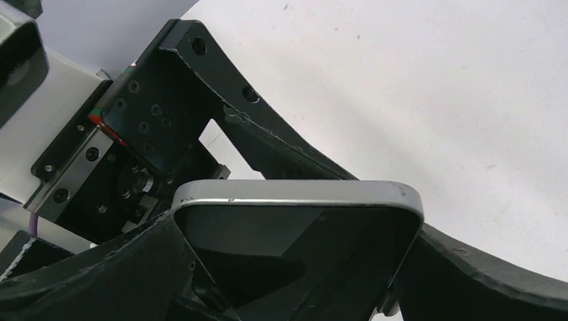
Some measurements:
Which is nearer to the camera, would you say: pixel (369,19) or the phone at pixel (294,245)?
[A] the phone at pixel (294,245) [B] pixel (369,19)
[A]
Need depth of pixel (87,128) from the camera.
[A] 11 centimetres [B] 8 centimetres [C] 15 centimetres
[C]
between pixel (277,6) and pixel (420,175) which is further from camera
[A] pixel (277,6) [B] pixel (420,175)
[A]
